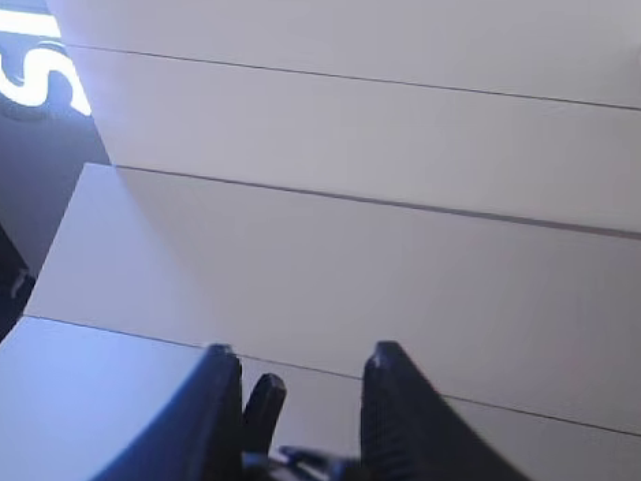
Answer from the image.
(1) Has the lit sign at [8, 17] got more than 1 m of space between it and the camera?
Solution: yes
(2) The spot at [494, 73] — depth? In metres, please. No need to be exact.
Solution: 1.2 m
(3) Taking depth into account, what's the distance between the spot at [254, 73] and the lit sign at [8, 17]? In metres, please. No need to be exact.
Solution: 1.4 m
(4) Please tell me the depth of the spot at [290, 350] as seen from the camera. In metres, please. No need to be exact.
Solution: 1.4 m
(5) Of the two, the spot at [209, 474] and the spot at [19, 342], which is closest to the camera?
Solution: the spot at [209, 474]
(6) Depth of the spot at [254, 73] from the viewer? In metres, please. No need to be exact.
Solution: 1.4 m
